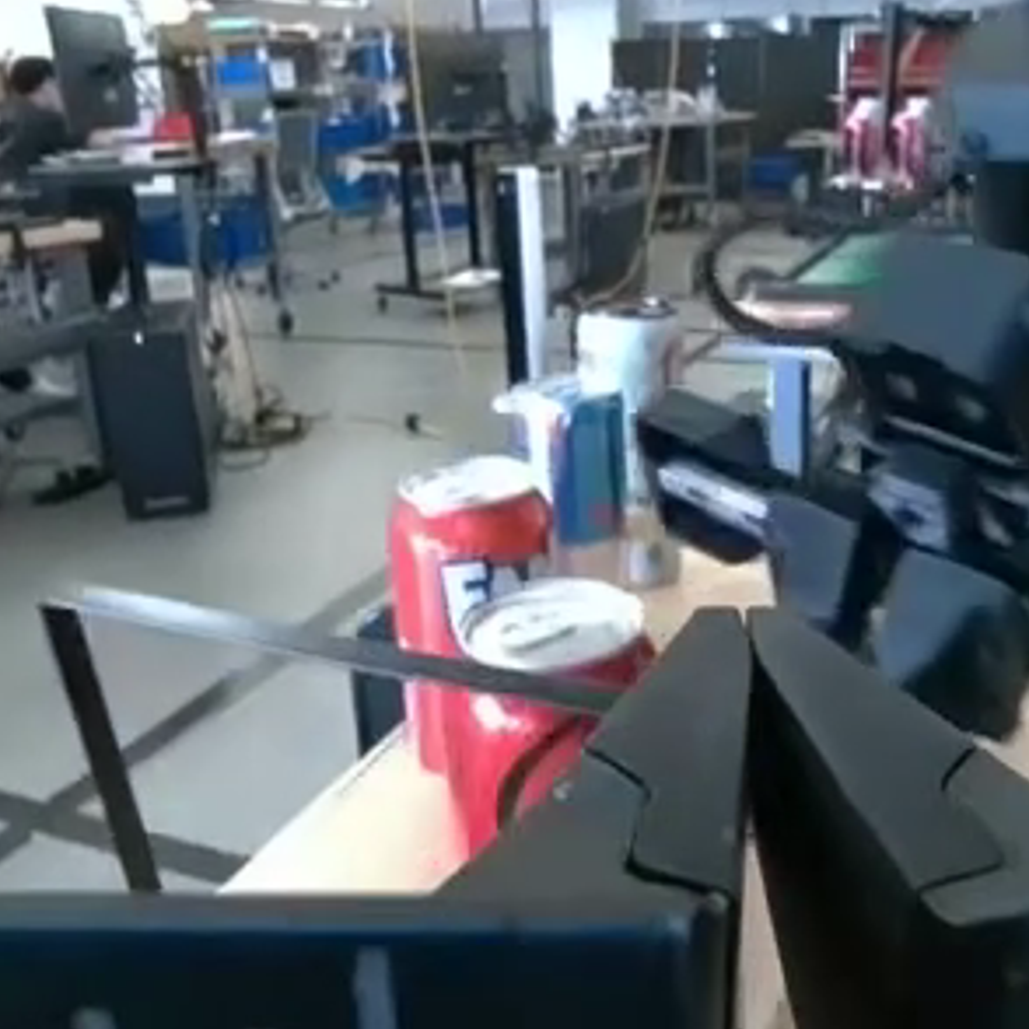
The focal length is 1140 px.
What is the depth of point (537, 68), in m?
4.71
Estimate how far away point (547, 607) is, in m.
0.35
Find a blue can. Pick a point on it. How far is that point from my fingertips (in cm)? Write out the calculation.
Where the fingertips would meet: pixel (749, 663), depth ~ 11.0 cm
Blue can: pixel (561, 414), depth ~ 51.7 cm
Ahead = object depth - fingertip depth = 51.7 - 11.0 = 40.7 cm
Right of the fingertips ~ -4.7 cm
Down from the fingertips ~ -4.2 cm
Straight-line distance = sqrt(ahead**2 + right**2 + down**2) = sqrt(40.7**2 + (-4.7)**2 + (-4.2)**2) = 41.2 cm
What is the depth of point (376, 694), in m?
0.63
